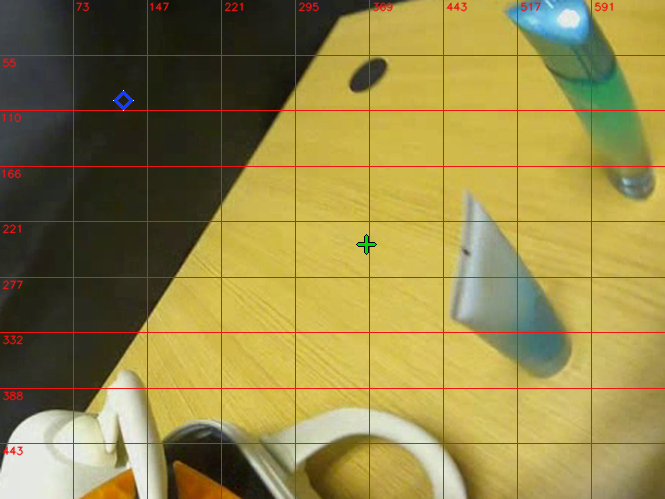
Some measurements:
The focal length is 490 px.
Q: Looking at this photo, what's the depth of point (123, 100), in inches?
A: 17.7 in
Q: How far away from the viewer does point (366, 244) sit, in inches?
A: 15.3 in
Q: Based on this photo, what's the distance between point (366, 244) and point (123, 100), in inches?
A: 12.1 in
